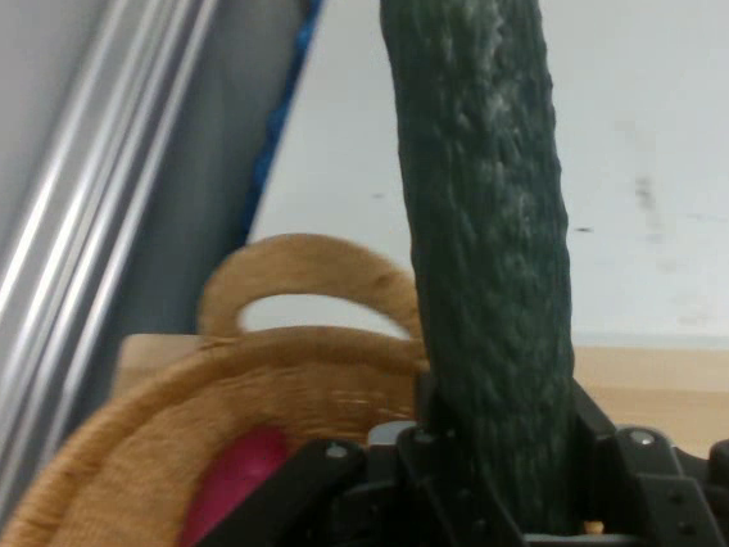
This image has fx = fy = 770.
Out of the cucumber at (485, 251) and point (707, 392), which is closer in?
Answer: The cucumber at (485, 251) is nearer.
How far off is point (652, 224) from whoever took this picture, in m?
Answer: I'd estimate 0.424 m.
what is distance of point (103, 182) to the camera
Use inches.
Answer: It's roughly 19.8 in from the lens.
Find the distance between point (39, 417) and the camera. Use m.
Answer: It's roughly 0.485 m from the lens.
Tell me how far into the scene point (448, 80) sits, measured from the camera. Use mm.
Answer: Somewhere near 133 mm.
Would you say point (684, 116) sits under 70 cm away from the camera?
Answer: yes
